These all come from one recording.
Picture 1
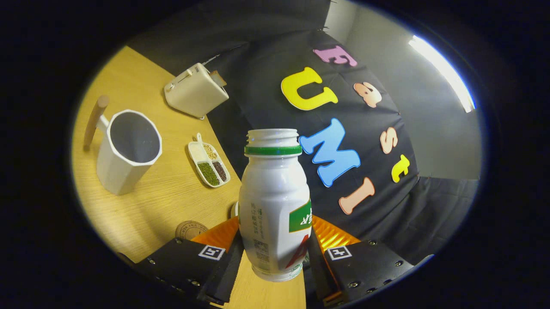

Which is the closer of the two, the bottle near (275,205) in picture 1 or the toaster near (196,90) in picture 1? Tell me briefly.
The bottle is closest.
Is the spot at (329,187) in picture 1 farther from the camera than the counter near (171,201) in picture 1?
yes
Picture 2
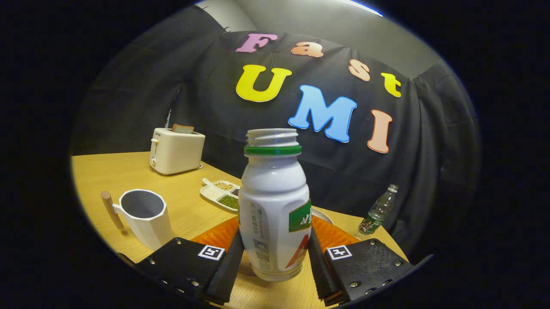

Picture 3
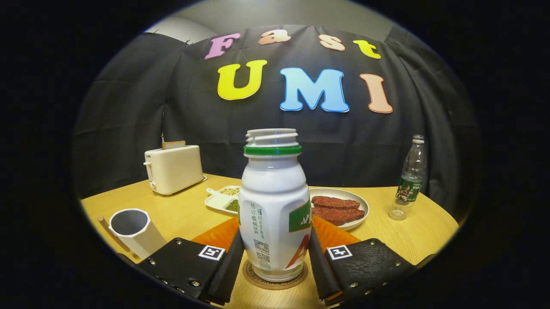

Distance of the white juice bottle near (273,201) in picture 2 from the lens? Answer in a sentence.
The white juice bottle near (273,201) in picture 2 sits about 8.2 centimeters away.
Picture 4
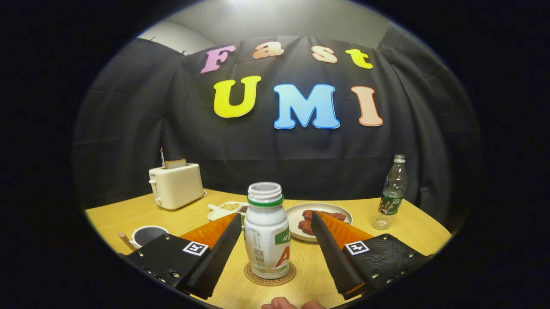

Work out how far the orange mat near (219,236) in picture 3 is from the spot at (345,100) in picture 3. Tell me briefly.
Just about 73.7 centimeters.
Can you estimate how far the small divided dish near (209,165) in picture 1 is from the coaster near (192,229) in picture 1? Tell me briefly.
Roughly 26.2 centimeters.
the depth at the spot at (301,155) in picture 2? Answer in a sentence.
The camera is 71.7 centimeters from the spot at (301,155) in picture 2.
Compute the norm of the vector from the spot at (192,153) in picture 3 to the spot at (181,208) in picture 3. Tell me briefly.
28.8 centimeters or so.
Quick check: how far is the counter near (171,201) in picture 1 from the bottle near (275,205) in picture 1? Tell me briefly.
About 23.8 centimeters.
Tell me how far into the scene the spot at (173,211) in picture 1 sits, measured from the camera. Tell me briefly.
It's roughly 18.7 centimeters from the lens.
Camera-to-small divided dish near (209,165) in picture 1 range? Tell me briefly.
About 41.3 centimeters.
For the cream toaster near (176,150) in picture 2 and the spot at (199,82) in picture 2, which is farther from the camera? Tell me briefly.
It's the spot at (199,82) in picture 2.
